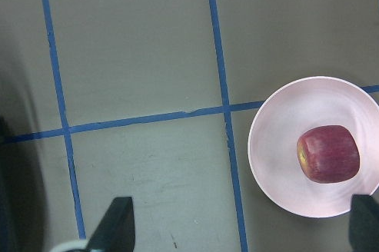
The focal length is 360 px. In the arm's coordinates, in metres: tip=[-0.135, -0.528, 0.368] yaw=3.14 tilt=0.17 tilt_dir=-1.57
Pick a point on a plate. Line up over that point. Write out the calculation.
Plate: at (286, 180)
Spot straight below the gripper: (229, 134)
Offset right in the picture: about 0.080 m
Offset up in the picture: about -0.068 m
Picture right, in the arm's axes = (cos(yaw), sin(yaw)) = (cos(3.14), sin(3.14)) = (-1.000, 0.002)
Picture up, in the arm's axes = (-sin(yaw), cos(yaw)) = (-0.002, -1.000)
Move = offset right * picture right + offset up * picture up = 0.080 * (-1.000, 0.002) + (-0.068) * (-0.002, -1.000) = (-0.080, 0.068) m
Target = tip + move = (-0.135, -0.528) + (-0.080, 0.068) = (-0.215, -0.460) m
Distance to move = sqrt((-0.080)^2 + 0.068^2) = 0.105 m
Lined up before moving (within 0.02 m)? 0.105 >= 0.02, so no
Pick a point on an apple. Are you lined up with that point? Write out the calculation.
Apple: at (330, 154)
Spot straight below the gripper: (229, 134)
Offset right in the picture: about 0.122 m
Offset up in the picture: about -0.020 m
Picture right, in the arm's axes = (cos(yaw), sin(yaw)) = (cos(3.14), sin(3.14)) = (-1.000, 0.002)
Picture up, in the arm's axes = (-sin(yaw), cos(yaw)) = (-0.002, -1.000)
Move = offset right * picture right + offset up * picture up = 0.122 * (-1.000, 0.002) + (-0.020) * (-0.002, -1.000) = (-0.122, 0.020) m
Target = tip + move = (-0.135, -0.528) + (-0.122, 0.020) = (-0.257, -0.508) m
Distance to move = sqrt((-0.122)^2 + 0.020^2) = 0.124 m
Lined up (within 0.02 m)? 0.124 >= 0.02, so no
